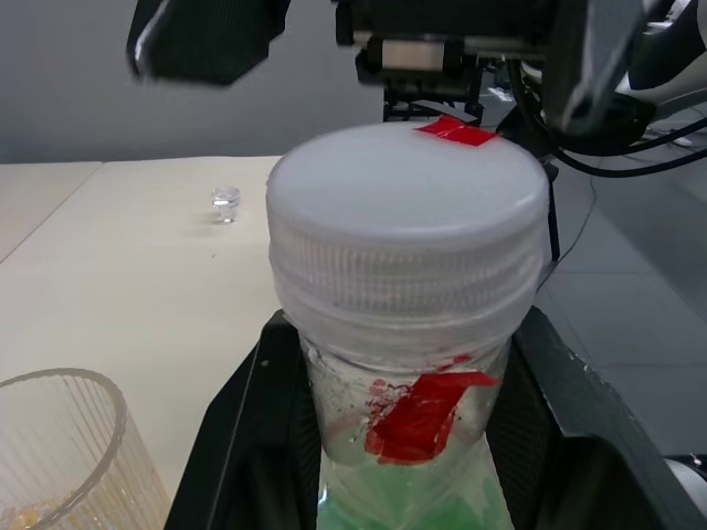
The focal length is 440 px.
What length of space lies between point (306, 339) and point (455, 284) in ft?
0.077

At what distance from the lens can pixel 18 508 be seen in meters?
0.161

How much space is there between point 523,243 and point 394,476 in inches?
1.62

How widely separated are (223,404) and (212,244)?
36.2cm

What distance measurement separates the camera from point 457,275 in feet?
0.165

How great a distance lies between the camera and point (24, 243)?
40.9 cm

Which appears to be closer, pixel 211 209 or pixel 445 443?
pixel 445 443

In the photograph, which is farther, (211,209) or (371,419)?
(211,209)

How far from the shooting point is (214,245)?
40.4 cm

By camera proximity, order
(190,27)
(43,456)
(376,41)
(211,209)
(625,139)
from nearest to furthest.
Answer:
(190,27) → (376,41) → (43,456) → (625,139) → (211,209)

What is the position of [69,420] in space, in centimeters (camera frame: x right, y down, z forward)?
(-10.8, 5.9, 16.5)

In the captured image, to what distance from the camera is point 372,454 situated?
0.214 ft

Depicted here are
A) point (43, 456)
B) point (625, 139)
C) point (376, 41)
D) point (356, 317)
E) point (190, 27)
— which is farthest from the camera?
point (625, 139)

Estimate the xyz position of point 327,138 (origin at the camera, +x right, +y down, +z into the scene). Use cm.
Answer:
(-0.4, -1.9, 6.6)

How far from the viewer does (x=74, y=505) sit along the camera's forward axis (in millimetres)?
120

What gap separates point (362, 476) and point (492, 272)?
0.042 meters

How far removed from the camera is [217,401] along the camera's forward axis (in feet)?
0.202

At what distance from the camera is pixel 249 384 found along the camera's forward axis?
63mm

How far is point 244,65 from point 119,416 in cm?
12.0

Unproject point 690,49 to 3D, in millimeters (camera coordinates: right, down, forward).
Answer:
(191, -121, 241)

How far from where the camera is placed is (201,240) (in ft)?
1.349

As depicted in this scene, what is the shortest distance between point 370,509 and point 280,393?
0.112 feet

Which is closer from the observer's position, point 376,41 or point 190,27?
point 190,27
